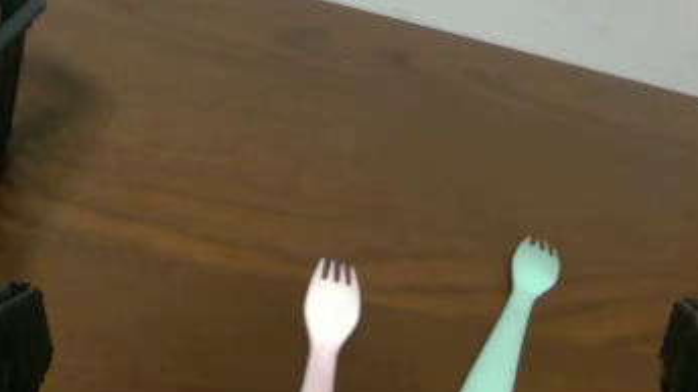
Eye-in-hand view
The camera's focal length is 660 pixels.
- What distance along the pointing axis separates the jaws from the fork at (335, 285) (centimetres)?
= 18.1
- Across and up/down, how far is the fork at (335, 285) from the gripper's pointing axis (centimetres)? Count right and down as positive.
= (-0.8, 14.2)
